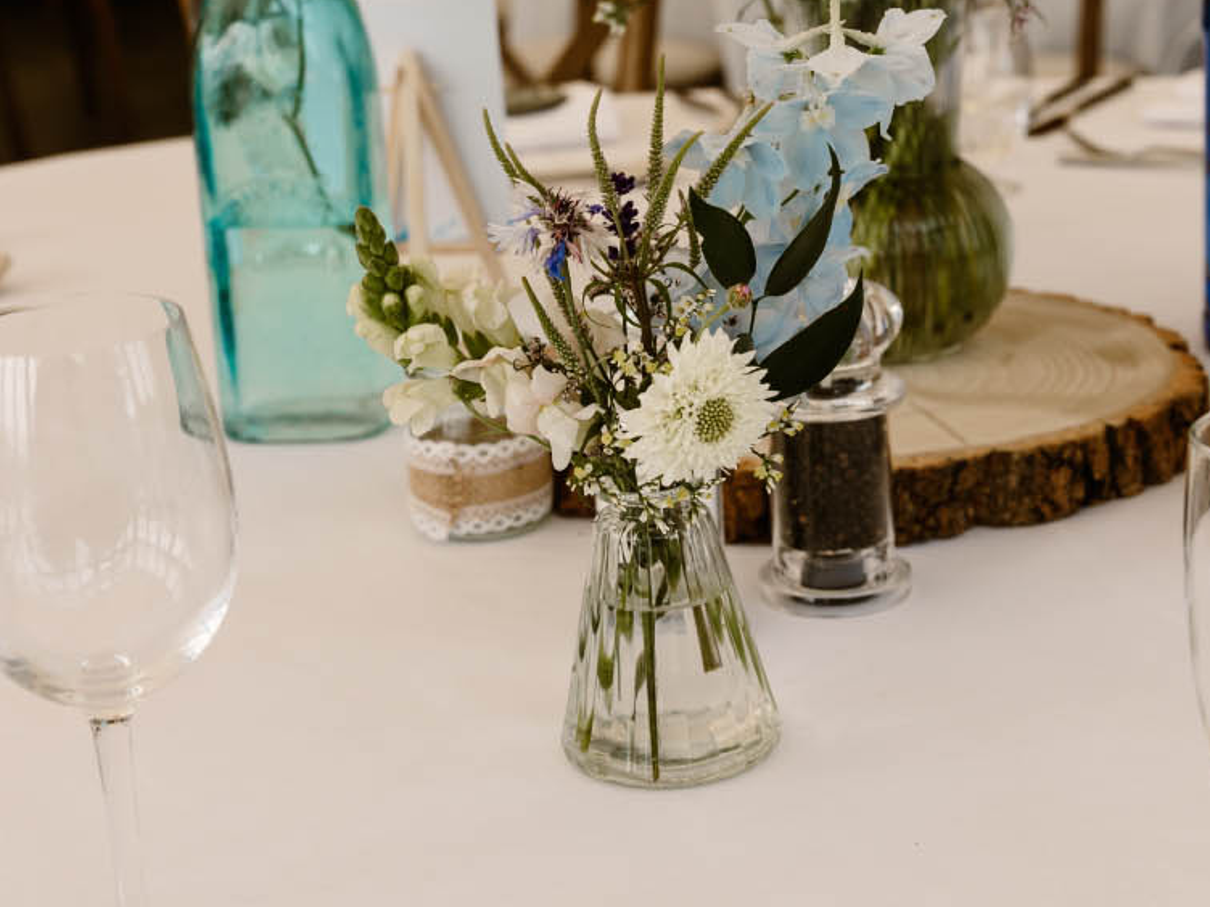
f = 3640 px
Tell me the distance from the viewpoint to the wooden tree slice. Use a full sentence.
The distance between the lens and the wooden tree slice is 1.36 m.

Which is the more distant of the fluted glass vase seen at [927, 196] and the point at [676, 574]? Use a full sentence.
Of the fluted glass vase seen at [927, 196] and the point at [676, 574], the more remote from the camera is the fluted glass vase seen at [927, 196].

Which is the far one, the point at [546, 753] or the teal glass bottle seen at [283, 142]? Use a full sentence.
Comparing how far the point at [546, 753] and the teal glass bottle seen at [283, 142] are from the camera, the farther is the teal glass bottle seen at [283, 142].

Check whether the distance from the camera to the glass pepper grinder is below 0.51 m. (yes/no)
No.

